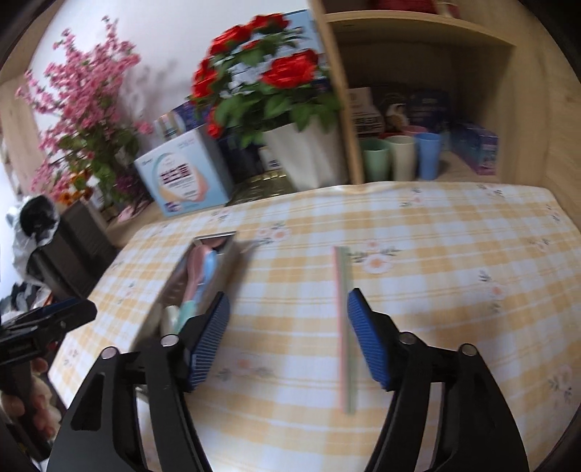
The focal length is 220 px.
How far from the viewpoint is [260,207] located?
19.32 inches

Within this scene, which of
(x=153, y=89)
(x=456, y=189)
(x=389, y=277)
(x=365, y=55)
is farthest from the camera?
(x=153, y=89)

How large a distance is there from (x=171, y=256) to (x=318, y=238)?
0.316 m

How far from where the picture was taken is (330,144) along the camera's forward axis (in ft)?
1.334

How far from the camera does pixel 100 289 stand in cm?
43.1

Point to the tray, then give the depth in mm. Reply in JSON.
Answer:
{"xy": [224, 265], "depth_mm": 321}

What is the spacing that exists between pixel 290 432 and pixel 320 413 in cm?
3.4

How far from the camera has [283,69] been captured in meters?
0.254

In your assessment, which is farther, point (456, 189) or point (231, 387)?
point (456, 189)

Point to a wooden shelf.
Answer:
[508, 109]

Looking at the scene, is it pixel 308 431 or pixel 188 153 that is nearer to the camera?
pixel 308 431

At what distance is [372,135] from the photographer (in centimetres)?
52.9

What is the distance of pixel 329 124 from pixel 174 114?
1.786 feet

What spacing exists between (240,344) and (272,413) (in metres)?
0.095

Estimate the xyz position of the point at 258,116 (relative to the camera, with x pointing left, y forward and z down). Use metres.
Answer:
(0.054, 0.375, -0.235)

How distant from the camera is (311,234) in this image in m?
0.371

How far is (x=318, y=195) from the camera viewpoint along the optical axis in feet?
1.461

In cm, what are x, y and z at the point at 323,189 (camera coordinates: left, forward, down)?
(-7.7, 45.8, -10.8)

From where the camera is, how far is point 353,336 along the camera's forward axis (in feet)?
0.713
